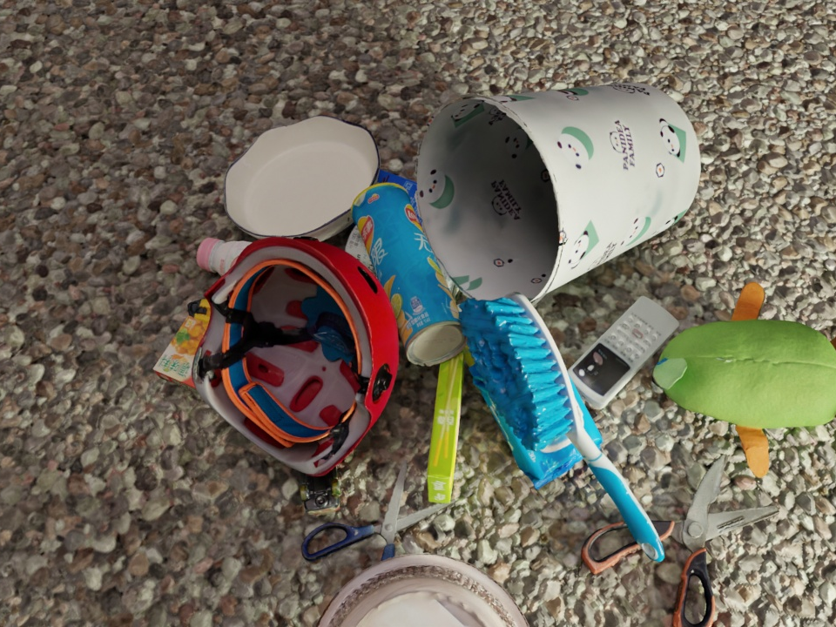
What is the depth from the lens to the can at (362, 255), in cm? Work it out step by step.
Edges: (346, 240), (459, 302)
Actual size across the view ~ 15.5 cm
Size in the image = sqrt((459 - 346)**2 + (302 - 240)**2) = 129 px
Focal length ~ 800 px
Depth = focal length * actual size / size in the image = 800 * 15.5 / 129 = 96.1 cm
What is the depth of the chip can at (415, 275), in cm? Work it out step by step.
Edges: (374, 184), (445, 362)
Actual size across the view ~ 20.8 cm
Size in the image = sqrt((445 - 374)**2 + (362 - 184)**2) = 192 px
Depth = focal length * actual size / size in the image = 800 * 20.8 / 192 = 86.7 cm
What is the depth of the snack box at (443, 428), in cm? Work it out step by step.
Edges: (452, 358), (437, 503)
Actual size across the view ~ 15.5 cm
Size in the image = sqrt((452 - 437)**2 + (503 - 358)**2) = 146 px
Depth = focal length * actual size / size in the image = 800 * 15.5 / 146 = 84.9 cm
